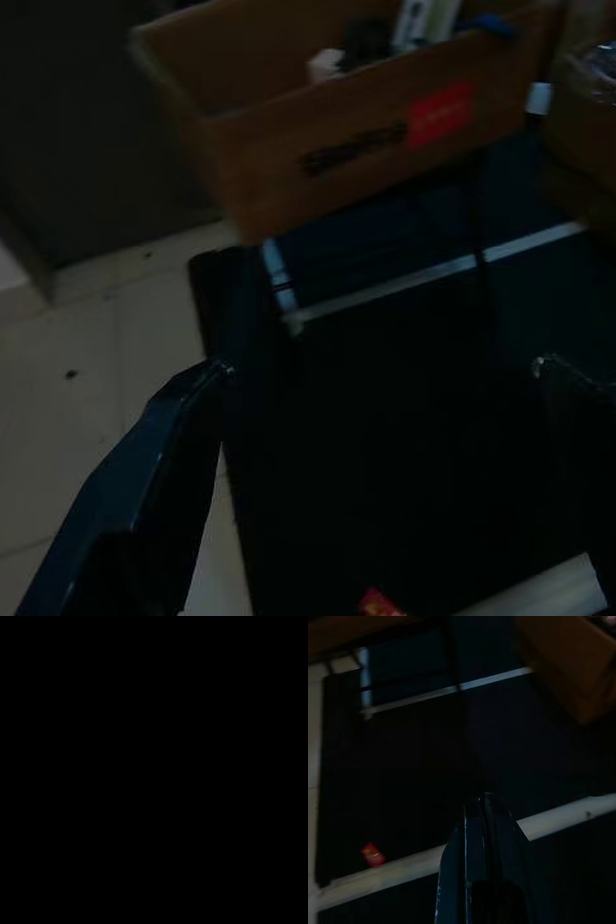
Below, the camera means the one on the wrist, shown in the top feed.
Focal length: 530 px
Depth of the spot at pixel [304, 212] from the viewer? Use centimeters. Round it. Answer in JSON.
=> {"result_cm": 64}
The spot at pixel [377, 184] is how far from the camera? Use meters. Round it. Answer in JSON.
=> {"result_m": 0.66}
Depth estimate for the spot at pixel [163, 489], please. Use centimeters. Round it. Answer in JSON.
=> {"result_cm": 7}
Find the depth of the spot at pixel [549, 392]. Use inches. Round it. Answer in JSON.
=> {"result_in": 4}
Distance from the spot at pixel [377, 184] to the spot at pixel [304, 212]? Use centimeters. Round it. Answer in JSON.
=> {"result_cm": 11}
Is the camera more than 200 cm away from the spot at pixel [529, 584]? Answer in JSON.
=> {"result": false}
